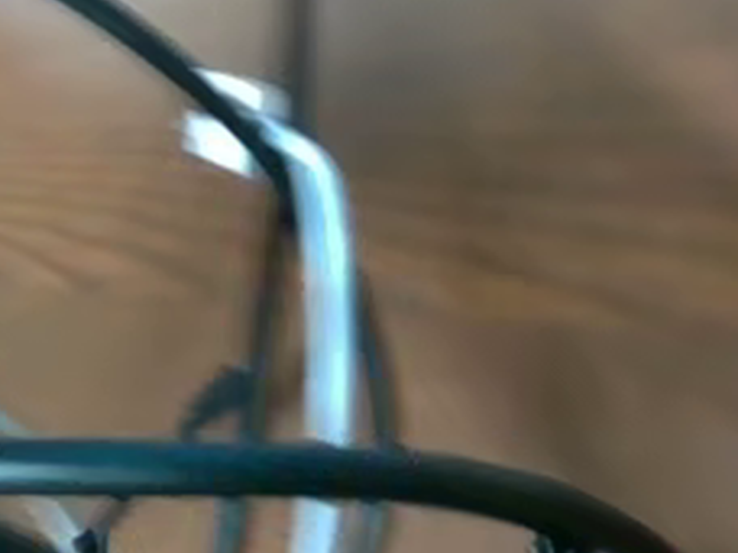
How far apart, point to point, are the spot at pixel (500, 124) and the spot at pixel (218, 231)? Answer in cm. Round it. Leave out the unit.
12
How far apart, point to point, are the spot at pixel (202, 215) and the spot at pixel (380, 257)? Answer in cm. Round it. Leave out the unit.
10
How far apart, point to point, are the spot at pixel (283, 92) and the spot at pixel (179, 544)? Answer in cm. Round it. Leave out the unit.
18
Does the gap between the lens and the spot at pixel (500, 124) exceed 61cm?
No
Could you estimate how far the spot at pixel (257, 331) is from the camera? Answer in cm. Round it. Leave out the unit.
37
